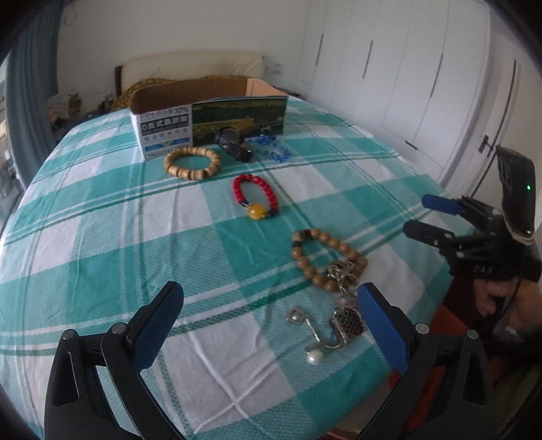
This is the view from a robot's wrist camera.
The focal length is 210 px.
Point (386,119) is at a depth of 164 cm.
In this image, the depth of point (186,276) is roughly 16 cm.
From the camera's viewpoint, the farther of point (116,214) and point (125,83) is point (125,83).
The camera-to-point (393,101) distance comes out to 149 cm.
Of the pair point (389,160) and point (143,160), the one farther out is point (389,160).
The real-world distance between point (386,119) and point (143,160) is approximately 213 cm.
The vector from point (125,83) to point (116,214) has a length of 229 cm.
